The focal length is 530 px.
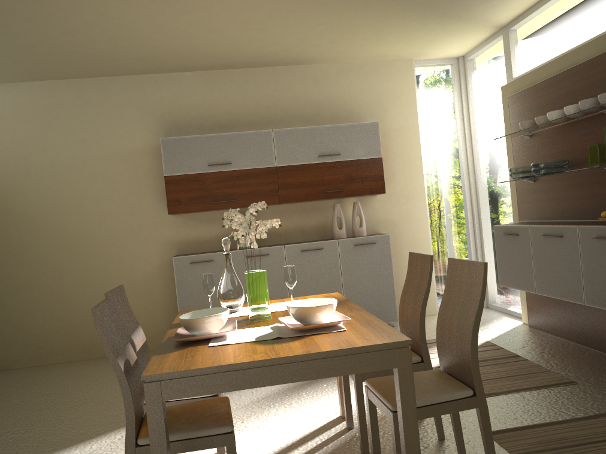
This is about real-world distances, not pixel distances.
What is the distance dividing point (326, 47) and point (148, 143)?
84.7 inches

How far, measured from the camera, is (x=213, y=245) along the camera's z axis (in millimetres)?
5852

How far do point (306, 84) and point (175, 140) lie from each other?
1.61m

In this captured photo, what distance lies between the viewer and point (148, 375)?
6.18 feet

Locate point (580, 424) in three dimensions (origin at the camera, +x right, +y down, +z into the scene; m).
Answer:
(1.53, 1.09, 2.93)

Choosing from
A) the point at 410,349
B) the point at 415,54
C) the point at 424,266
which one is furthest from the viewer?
the point at 415,54

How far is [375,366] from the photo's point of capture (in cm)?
200

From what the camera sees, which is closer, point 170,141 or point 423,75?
point 170,141

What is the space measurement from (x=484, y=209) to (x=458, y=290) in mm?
3953

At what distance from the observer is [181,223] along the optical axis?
19.0 ft

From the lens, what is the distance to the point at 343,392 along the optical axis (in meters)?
3.18

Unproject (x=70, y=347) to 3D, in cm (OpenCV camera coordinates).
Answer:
(-247, 128, 566)

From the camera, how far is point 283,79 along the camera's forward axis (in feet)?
19.5

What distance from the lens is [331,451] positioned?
291 centimetres

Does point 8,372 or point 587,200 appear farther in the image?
point 8,372

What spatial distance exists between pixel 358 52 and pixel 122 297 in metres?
3.94

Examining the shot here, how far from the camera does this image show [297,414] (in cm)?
350

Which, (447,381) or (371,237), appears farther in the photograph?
(371,237)

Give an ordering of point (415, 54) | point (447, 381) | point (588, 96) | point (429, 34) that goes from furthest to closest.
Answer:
1. point (415, 54)
2. point (429, 34)
3. point (588, 96)
4. point (447, 381)

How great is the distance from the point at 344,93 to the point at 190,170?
196 centimetres

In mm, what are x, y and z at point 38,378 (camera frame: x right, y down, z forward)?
(-2539, 1459, 5107)

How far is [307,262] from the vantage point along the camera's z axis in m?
5.65

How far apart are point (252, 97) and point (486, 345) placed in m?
3.52
